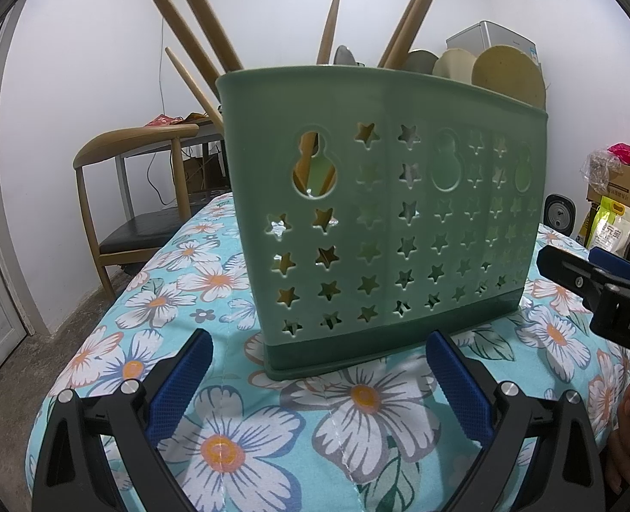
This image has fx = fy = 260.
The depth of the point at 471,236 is 11.6 centimeters.
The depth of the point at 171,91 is 183.1 centimeters.
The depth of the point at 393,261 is 11.3 centimeters.
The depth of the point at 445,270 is 12.1 centimeters.
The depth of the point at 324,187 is 9.9 centimeters.
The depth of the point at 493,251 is 12.2 centimeters.
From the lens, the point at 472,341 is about 12.3 centimeters away.
